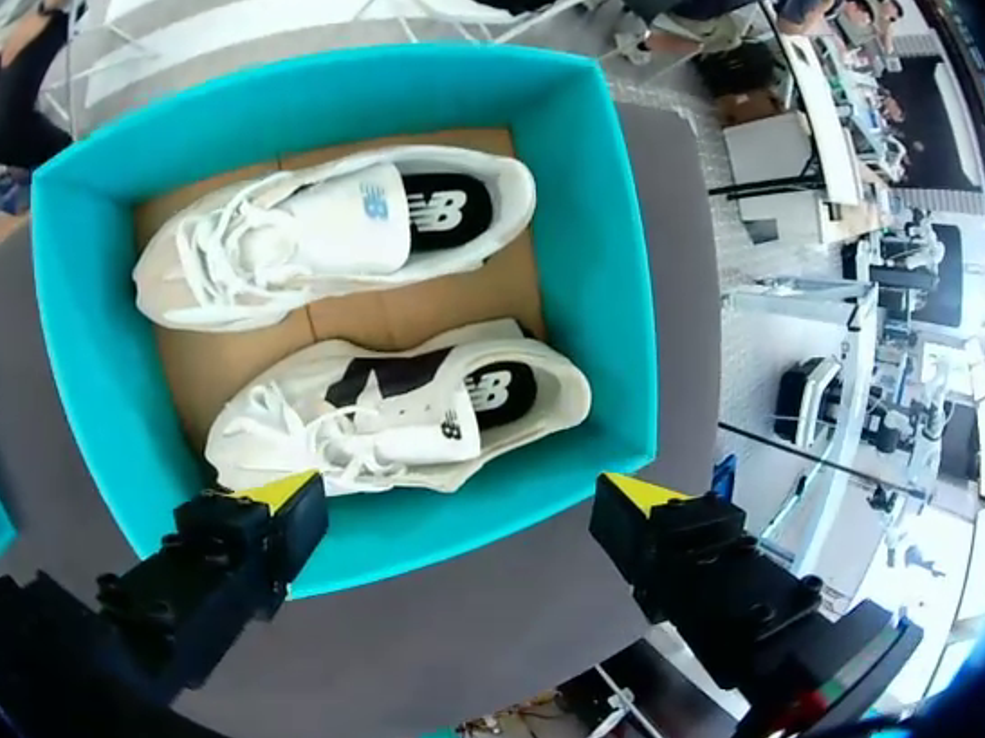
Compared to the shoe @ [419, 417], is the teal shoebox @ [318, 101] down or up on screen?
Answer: Up
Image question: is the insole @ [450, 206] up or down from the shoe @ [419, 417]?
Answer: Up
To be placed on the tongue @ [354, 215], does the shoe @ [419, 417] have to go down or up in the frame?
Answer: Up
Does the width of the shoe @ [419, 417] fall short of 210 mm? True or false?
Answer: True
